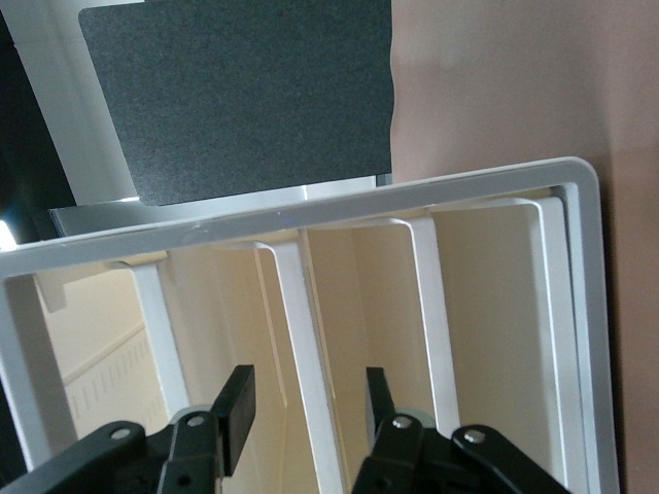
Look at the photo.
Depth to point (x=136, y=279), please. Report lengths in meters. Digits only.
0.184
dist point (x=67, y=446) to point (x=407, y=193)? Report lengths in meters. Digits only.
0.208
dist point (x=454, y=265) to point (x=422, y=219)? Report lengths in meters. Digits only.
0.116
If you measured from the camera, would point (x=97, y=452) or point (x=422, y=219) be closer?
point (x=97, y=452)
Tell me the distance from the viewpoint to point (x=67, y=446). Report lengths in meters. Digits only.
0.197
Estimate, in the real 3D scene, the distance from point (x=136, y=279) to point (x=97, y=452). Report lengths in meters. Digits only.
0.097
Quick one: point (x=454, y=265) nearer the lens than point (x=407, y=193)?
No.
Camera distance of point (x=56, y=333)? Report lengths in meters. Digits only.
0.203
